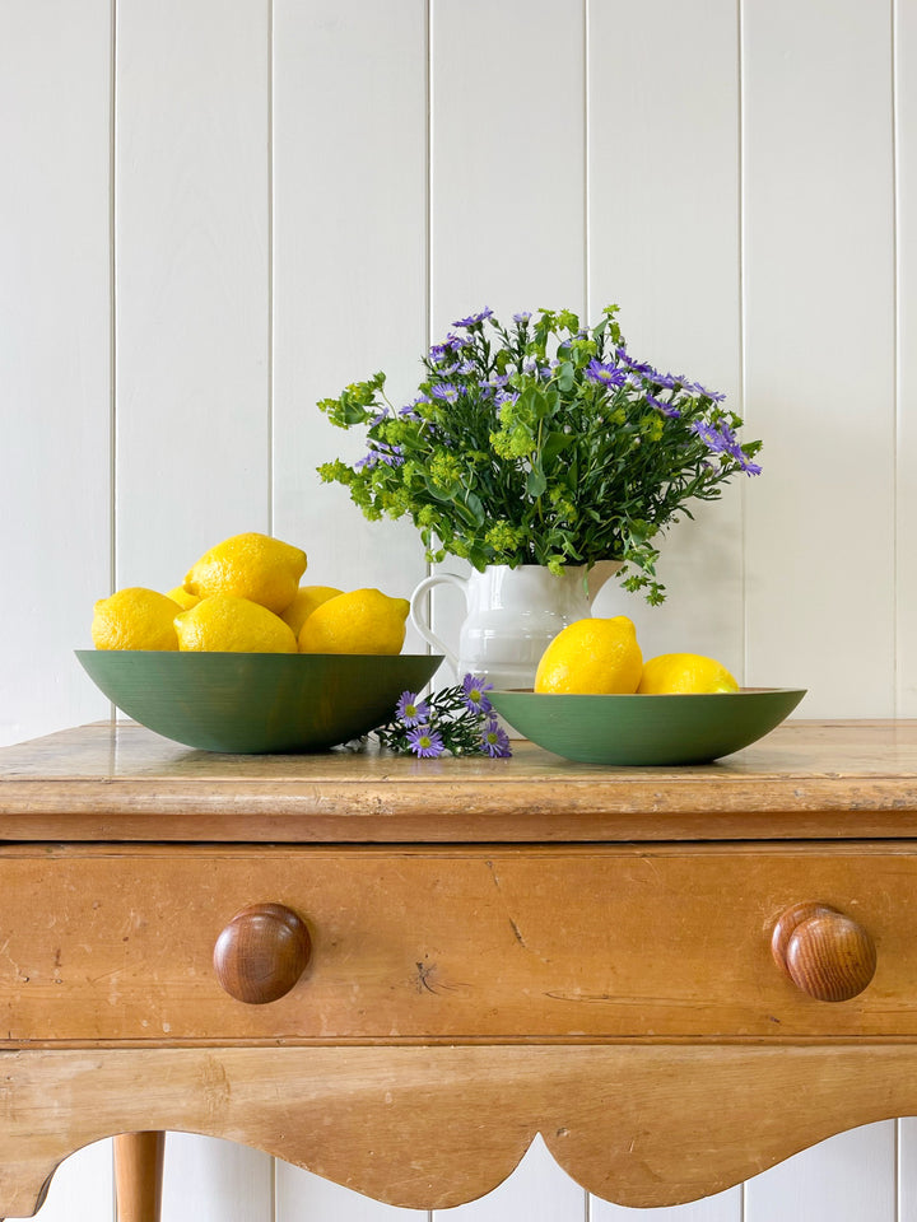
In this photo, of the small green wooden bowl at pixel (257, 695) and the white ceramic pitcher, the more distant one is the white ceramic pitcher.
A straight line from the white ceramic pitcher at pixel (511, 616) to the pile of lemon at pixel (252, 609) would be 21.8 centimeters long.
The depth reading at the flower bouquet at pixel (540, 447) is 102.8 centimeters.
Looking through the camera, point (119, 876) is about 84.9 centimeters away.
